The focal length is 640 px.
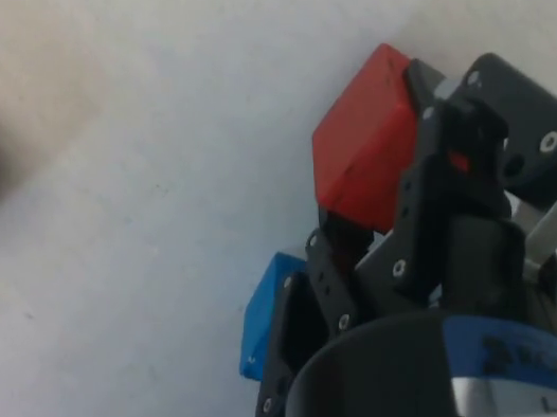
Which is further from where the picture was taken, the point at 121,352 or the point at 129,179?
the point at 121,352

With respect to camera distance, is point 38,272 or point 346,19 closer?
point 346,19

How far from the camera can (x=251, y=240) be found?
1.127ft

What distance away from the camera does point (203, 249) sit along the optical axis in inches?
13.69

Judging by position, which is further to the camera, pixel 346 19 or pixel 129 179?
pixel 129 179

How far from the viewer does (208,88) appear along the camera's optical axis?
0.29 meters

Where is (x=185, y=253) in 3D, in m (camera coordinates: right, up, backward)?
(-0.050, -0.024, -0.350)

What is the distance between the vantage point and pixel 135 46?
28.1 cm

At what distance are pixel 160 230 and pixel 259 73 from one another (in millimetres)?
104

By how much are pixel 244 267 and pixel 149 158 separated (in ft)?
0.27

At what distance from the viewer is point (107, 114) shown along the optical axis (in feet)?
0.99

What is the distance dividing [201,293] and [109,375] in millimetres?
96

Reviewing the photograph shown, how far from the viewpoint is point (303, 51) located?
28.0 centimetres

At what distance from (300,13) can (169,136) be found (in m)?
0.09

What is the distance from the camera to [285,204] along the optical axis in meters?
0.33

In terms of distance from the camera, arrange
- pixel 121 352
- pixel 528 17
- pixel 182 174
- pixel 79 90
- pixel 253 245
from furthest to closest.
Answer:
pixel 121 352 → pixel 253 245 → pixel 182 174 → pixel 79 90 → pixel 528 17

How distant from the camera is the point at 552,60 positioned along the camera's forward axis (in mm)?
279

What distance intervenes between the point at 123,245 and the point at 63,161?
0.185 feet

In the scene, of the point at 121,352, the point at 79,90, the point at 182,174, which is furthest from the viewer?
the point at 121,352

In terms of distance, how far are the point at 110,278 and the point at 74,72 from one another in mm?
123

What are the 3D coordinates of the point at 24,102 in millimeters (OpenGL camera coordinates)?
(-114, 48, -298)

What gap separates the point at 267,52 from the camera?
0.921 feet

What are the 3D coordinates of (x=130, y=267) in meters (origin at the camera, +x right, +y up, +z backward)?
(-0.081, -0.032, -0.356)
